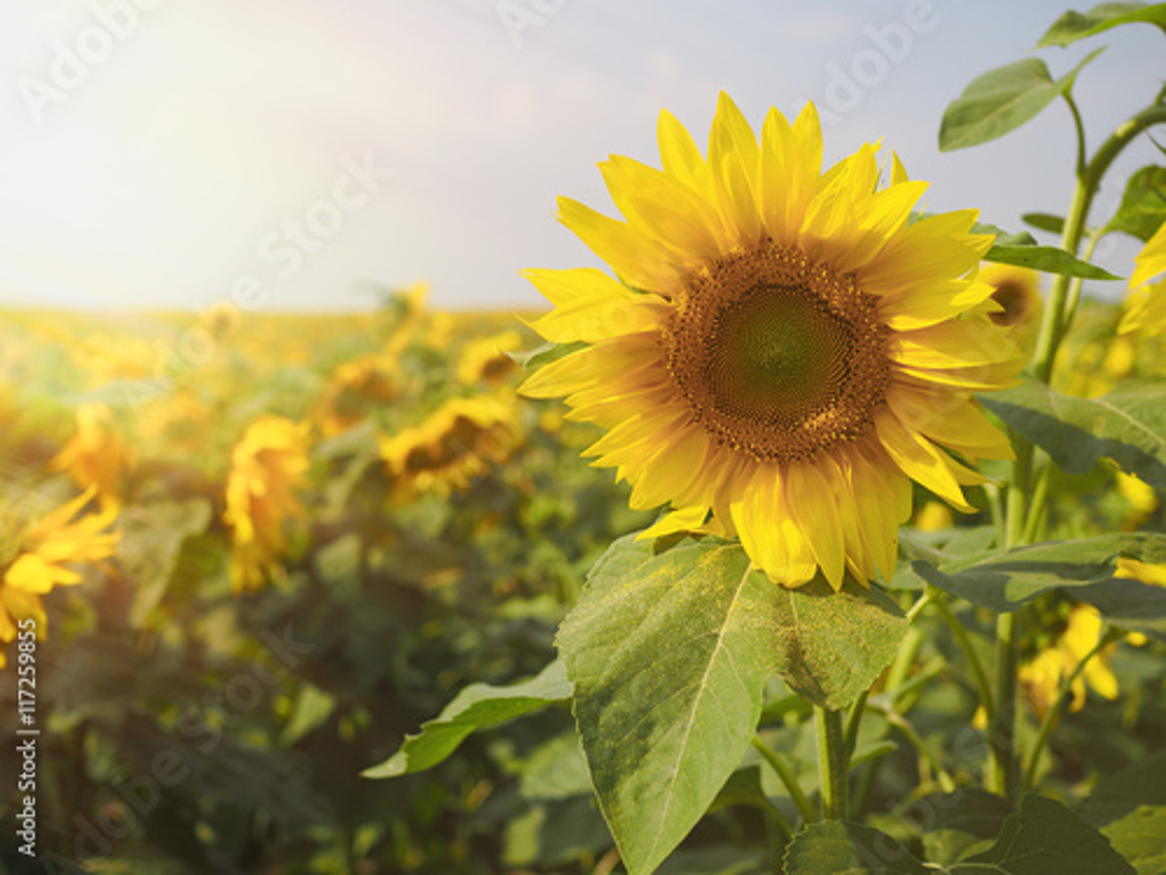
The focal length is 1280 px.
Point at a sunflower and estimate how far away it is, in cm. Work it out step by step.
Location: (780, 344)
Edges: (602, 171), (971, 507)
Span in the image = √((971 − 602)² + (507 − 171)²) = 499 px
Actual span ≈ 19.7 cm
Depth = focal length × actual span ÷ span in the image = 1280 × 19.7 ÷ 499 = 50.5 cm
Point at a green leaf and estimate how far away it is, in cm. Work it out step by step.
Location: (474, 717)
Edges: (364, 775), (565, 670)
Span in the image = √((565 − 364)² + (775 − 670)²) = 227 px
Actual span ≈ 9.7 cm
Depth = focal length × actual span ÷ span in the image = 1280 × 9.7 ÷ 227 = 54.7 cm
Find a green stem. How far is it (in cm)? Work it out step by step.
Location: (1003, 710)
Edges: (1001, 794), (1008, 614)
Span in the image = √((1008 − 1001)² + (794 − 614)²) = 180 px
Actual span ≈ 8.8 cm
Depth = focal length × actual span ÷ span in the image = 1280 × 8.8 ÷ 180 = 62.6 cm
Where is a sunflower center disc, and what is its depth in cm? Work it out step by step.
Location: (777, 353)
Edges: (682, 295), (873, 414)
Span in the image = √((873 − 682)² + (414 − 295)²) = 225 px
Actual span ≈ 9.2 cm
Depth = focal length × actual span ÷ span in the image = 1280 × 9.2 ÷ 225 = 52.3 cm
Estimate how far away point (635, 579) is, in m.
0.496
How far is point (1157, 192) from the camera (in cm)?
58.5
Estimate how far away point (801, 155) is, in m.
0.477
